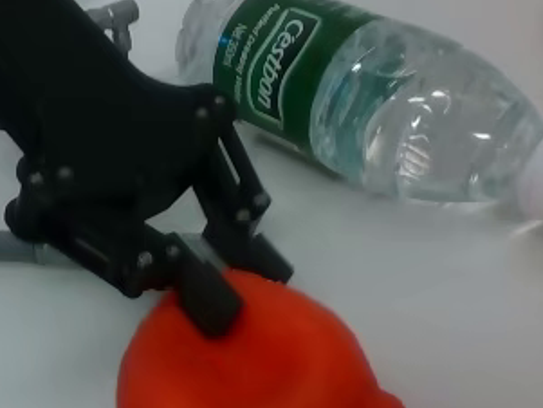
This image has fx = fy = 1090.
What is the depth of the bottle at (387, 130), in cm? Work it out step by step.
Physical span ≈ 6.0 cm
Opposite edges: (367, 188), (422, 29)
Span in the image = √((422 − 367)² + (188 − 29)²) = 168 px
Depth = focal length × physical span ÷ span in the image = 1090 × 6.0 ÷ 168 = 38.9 cm
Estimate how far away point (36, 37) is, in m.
0.347
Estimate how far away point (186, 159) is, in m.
0.333
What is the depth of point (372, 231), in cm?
41.6
